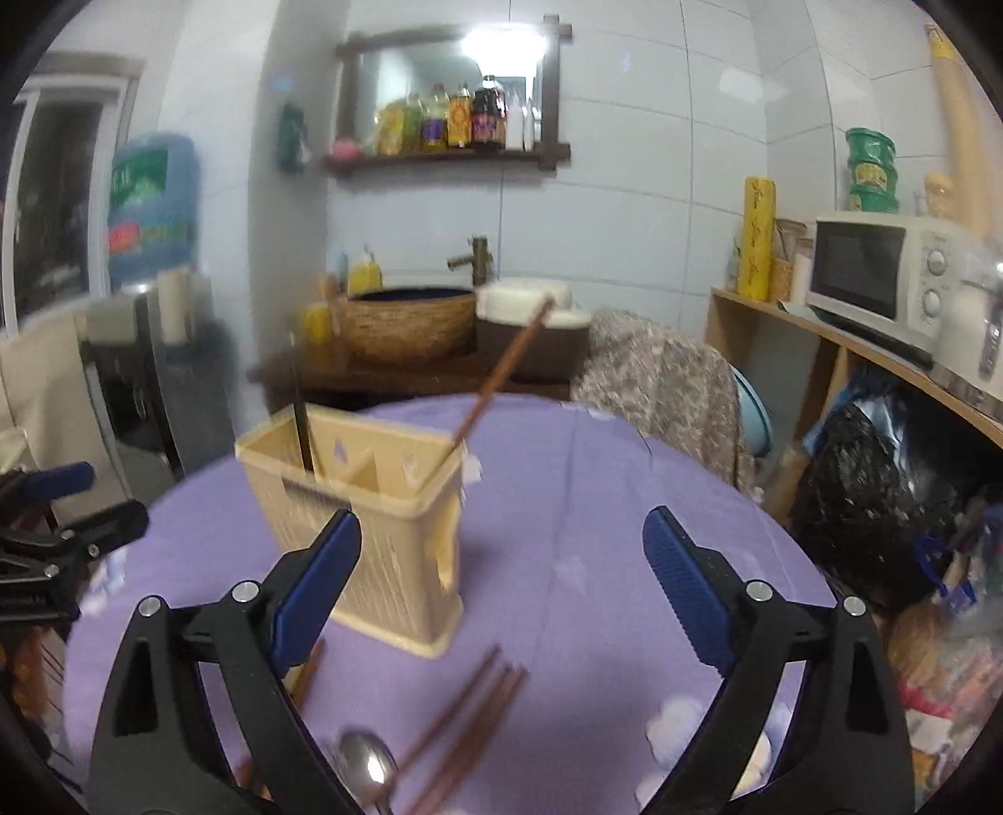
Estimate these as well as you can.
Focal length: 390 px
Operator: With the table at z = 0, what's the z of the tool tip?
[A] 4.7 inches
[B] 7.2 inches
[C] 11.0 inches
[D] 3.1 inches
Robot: B
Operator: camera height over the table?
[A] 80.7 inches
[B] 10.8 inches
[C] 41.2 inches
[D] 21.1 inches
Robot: B
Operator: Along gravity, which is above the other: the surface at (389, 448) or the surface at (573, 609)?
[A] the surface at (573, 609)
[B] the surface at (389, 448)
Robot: B
